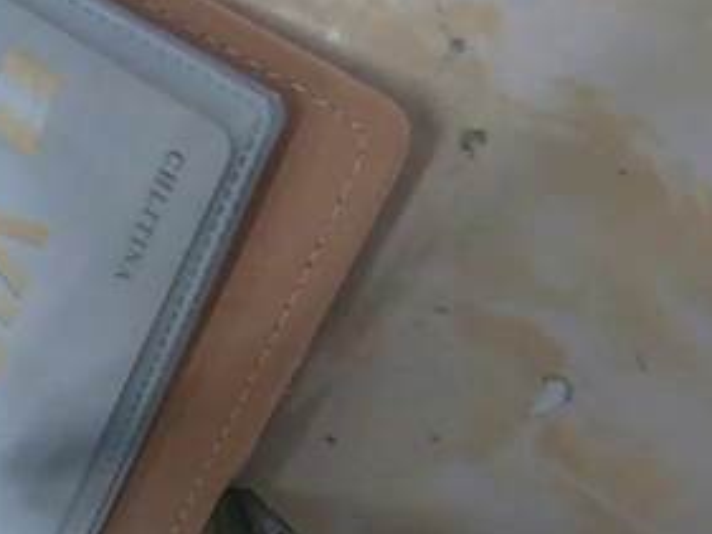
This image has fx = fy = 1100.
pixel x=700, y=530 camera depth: 13.1 centimeters.
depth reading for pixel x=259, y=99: 12.5 centimeters.
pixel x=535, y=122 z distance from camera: 12.4 centimeters.
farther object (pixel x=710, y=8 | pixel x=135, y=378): Pixel x=135, y=378.
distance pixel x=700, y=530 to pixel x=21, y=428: 8.5 centimeters.
